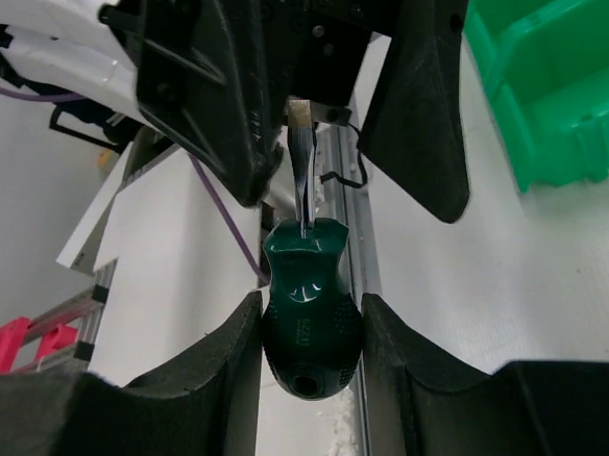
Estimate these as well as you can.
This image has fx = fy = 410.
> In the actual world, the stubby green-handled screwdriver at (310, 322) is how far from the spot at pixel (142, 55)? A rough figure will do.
105 millimeters
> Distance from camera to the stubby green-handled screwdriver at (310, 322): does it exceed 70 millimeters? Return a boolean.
true
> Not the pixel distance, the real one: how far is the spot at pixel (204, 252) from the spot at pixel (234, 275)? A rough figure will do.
96 millimeters
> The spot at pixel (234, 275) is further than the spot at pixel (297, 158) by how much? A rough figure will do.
429 millimeters
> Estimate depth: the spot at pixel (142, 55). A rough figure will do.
140 millimeters
